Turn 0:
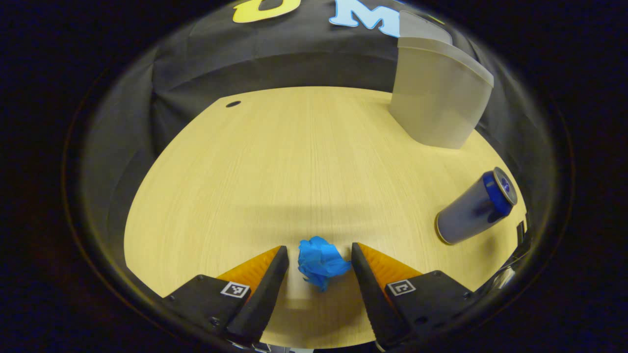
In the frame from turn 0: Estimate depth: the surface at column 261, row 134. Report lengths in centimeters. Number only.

27.7

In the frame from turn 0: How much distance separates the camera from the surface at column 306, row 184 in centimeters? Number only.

19.9

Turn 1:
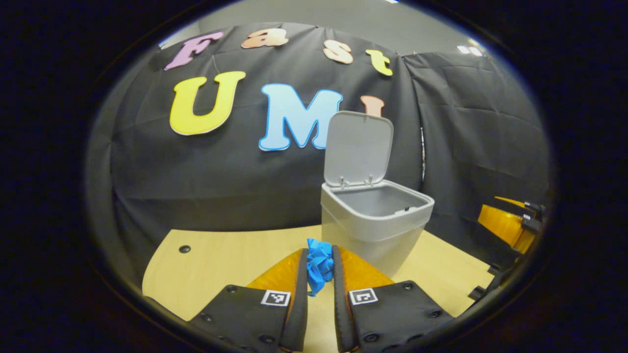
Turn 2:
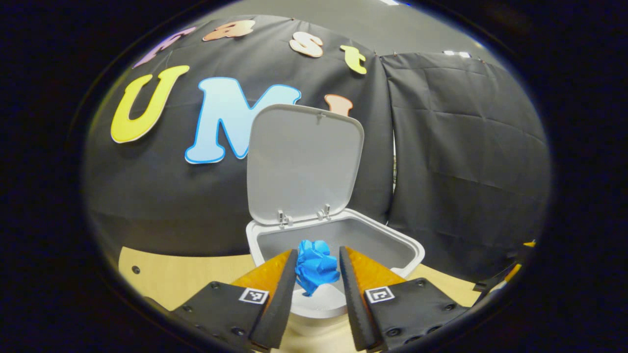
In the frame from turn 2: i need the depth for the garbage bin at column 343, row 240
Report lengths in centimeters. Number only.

31.0

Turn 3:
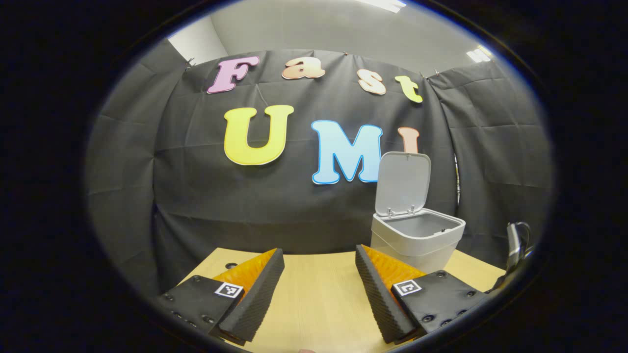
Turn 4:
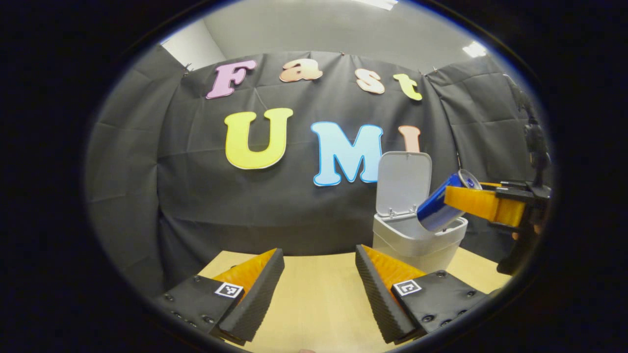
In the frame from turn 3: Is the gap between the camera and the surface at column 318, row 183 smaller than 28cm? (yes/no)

no

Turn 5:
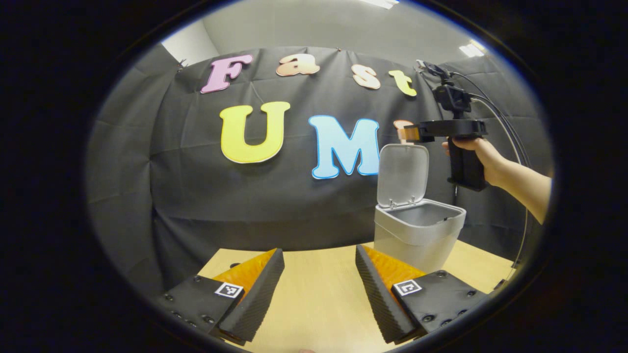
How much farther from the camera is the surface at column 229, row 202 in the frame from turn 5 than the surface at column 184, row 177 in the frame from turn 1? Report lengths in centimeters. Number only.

14.3

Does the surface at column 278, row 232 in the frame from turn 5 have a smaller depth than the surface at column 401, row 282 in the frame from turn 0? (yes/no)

no

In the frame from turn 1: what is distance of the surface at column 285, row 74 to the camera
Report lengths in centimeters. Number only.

49.3

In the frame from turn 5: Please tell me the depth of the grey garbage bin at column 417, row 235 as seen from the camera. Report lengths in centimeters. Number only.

23.7

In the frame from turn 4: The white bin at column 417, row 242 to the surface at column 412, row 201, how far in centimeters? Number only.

22.2

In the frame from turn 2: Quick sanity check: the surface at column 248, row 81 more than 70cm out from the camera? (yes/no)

no

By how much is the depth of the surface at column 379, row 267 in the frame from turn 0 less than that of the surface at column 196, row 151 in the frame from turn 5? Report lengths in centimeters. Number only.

47.0

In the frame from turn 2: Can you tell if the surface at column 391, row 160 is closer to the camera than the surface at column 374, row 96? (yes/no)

no

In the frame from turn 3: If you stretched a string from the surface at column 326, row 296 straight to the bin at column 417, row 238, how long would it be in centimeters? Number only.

34.0

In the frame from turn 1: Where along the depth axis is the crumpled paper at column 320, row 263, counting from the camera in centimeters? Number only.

11.3

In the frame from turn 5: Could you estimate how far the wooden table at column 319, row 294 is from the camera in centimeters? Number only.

35.8

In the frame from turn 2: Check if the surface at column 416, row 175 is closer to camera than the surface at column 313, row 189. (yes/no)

no

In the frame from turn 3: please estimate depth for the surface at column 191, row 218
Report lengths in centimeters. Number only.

58.6

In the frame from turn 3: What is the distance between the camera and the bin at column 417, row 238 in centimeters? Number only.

22.7

